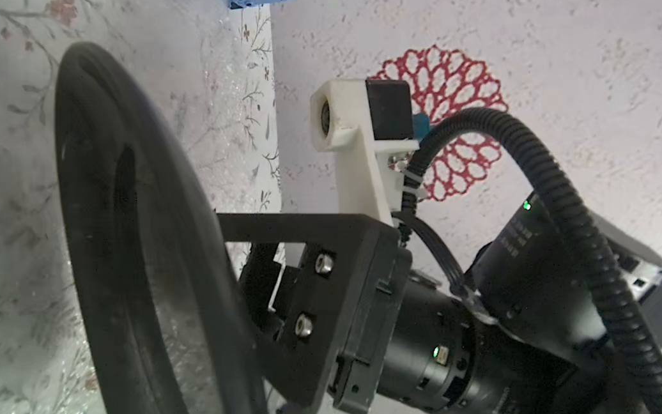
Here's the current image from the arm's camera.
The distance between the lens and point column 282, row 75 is 0.53m.
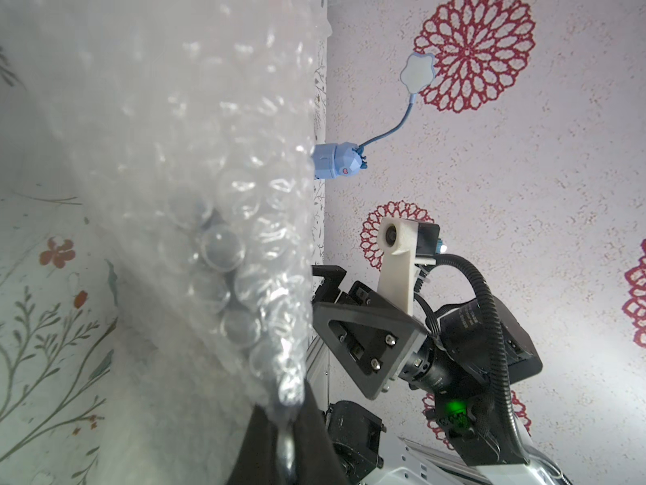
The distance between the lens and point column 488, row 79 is 0.58m.
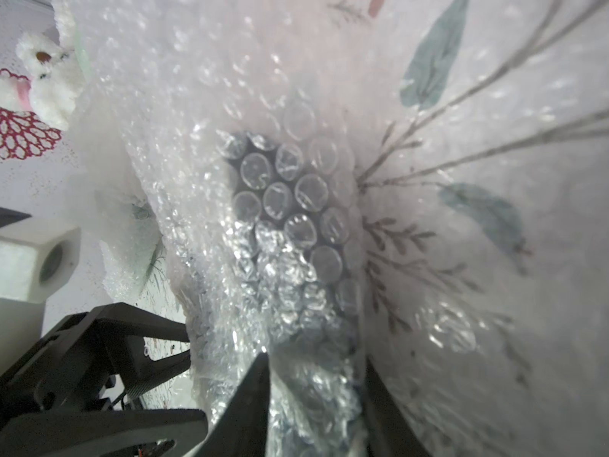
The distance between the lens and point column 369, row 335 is 0.10m.
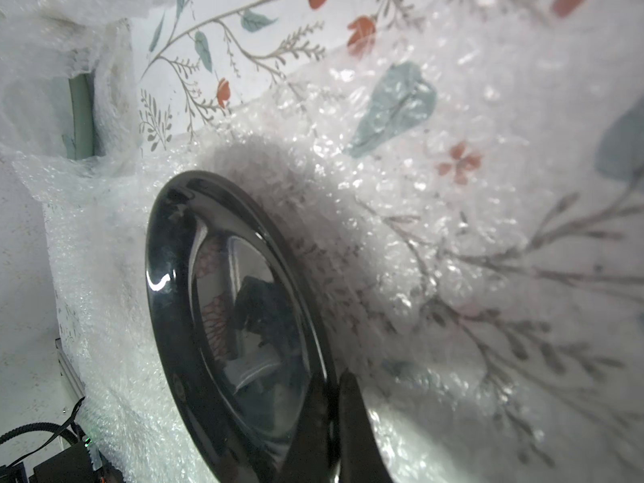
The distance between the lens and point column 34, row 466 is 0.36m.
